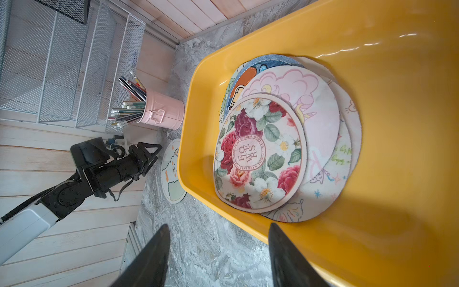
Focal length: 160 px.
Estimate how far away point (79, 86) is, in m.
0.476
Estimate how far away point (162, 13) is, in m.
0.492
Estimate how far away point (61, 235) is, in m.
0.545
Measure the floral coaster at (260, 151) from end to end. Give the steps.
Physical span ≈ 16.4 cm
Opposite edges: (248, 211), (275, 97)
Span in pixels = √((275 − 248)² + (211 − 97)²) = 117 px
